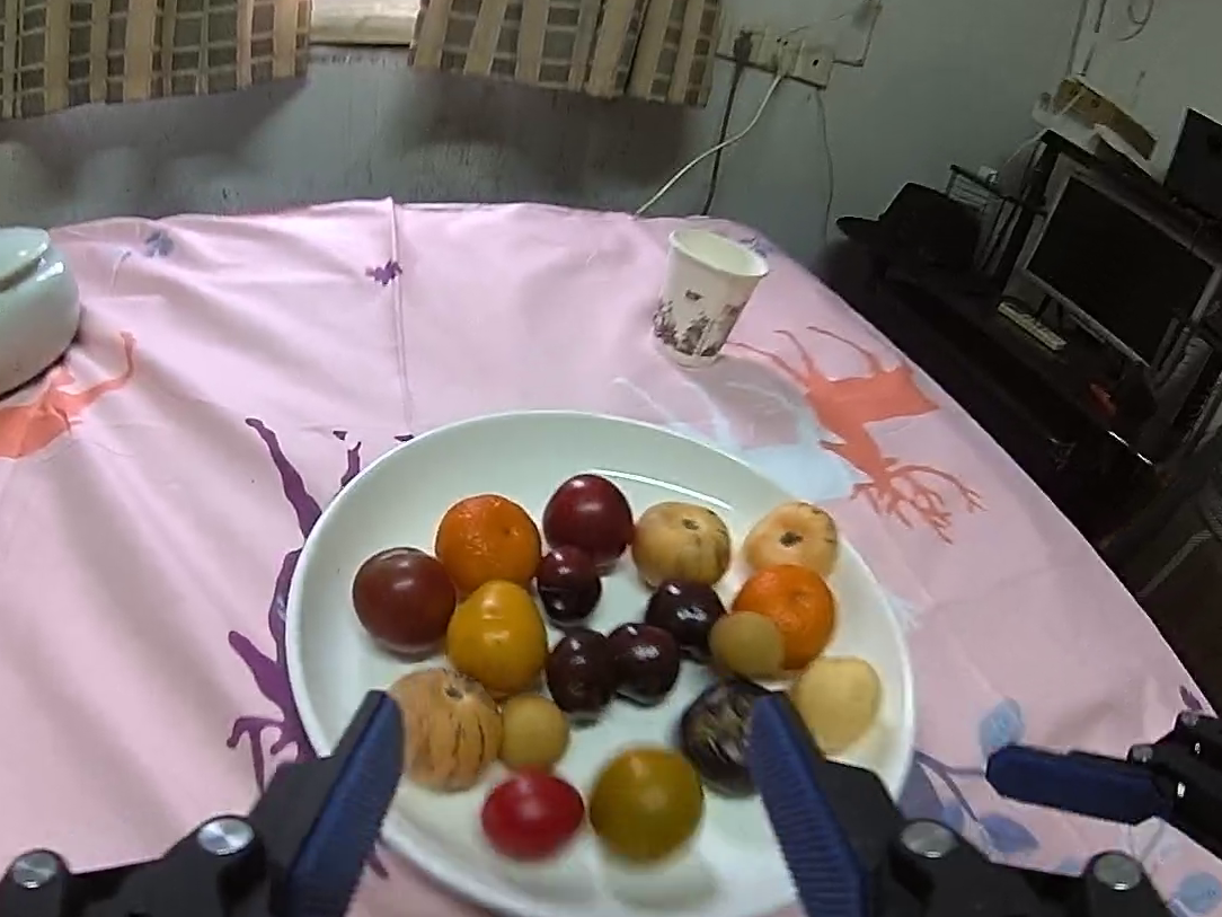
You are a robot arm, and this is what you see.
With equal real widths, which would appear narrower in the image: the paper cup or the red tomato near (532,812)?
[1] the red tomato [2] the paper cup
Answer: 2
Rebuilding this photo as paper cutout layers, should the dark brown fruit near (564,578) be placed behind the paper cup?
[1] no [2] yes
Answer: 1
